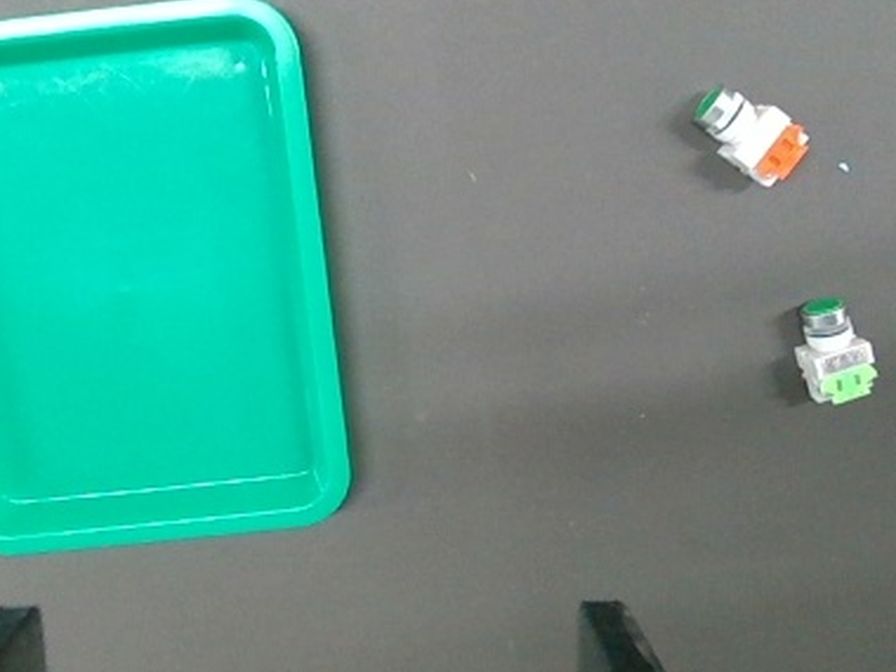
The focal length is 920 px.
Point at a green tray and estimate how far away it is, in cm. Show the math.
Position in the image: (90, 178)
Edges: (68, 14), (131, 541)
Span in the image = √((131 - 68)² + (541 - 14)²) = 531 px
True span ≈ 33.1 cm
Distance = focal length · true span / span in the image = 920 · 33.1 / 531 = 57.3 cm
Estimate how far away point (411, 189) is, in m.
0.573
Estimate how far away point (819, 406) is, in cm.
61.2
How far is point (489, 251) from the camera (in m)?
0.583
